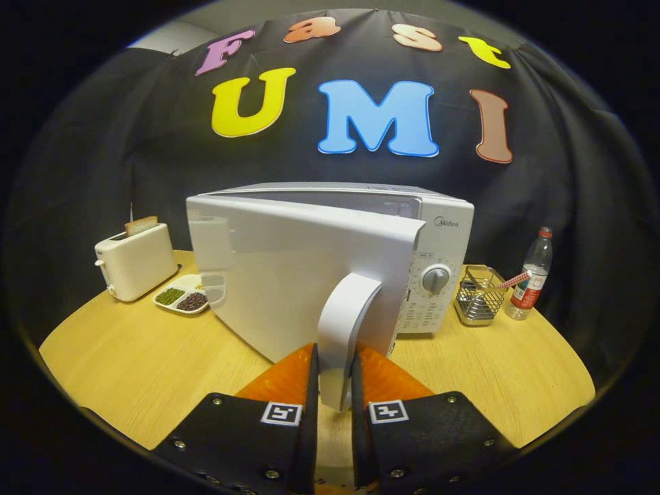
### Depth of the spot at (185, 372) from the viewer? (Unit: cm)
Approx. 22.3 cm.

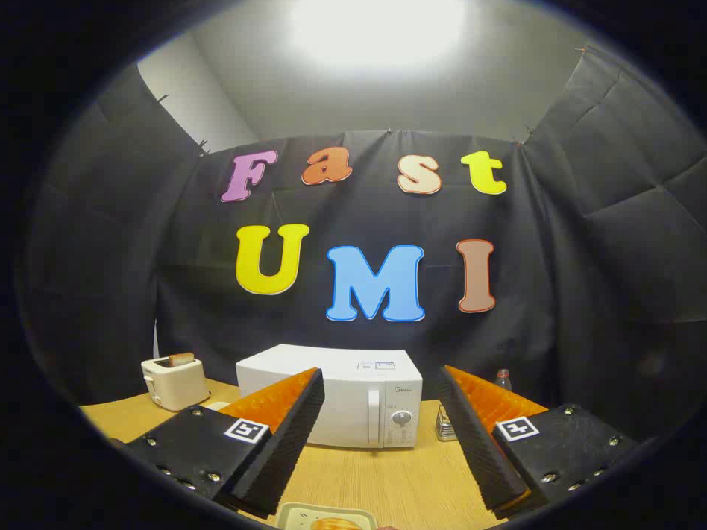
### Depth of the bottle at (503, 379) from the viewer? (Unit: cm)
Approx. 41.6 cm.

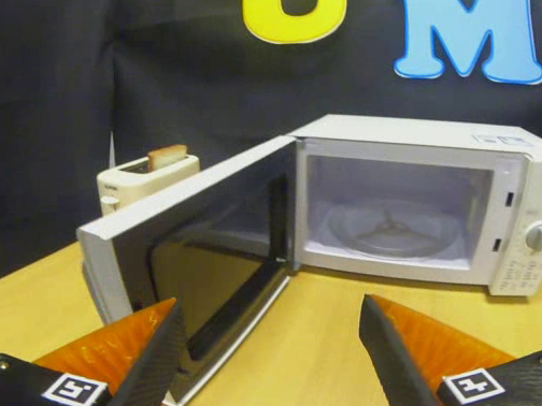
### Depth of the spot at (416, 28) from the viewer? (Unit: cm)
Approx. 64.2 cm.

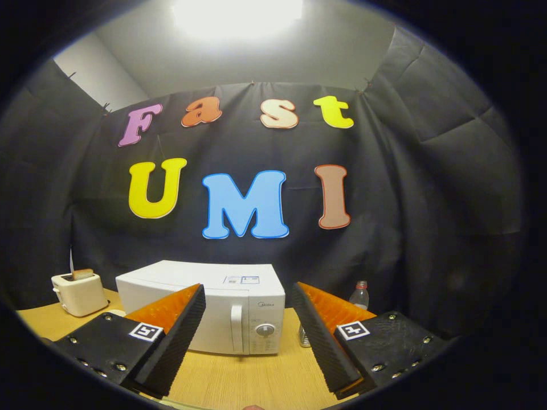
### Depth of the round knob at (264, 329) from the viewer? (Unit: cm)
Approx. 29.9 cm.

